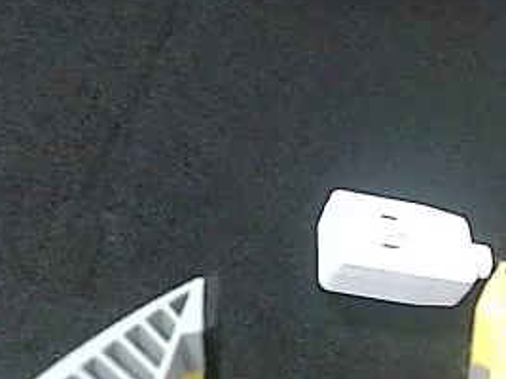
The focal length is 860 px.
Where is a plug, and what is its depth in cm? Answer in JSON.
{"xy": [389, 251], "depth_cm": 27.0}
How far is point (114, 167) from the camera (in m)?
0.292
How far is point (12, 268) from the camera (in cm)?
26.0
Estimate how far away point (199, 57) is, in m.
0.334
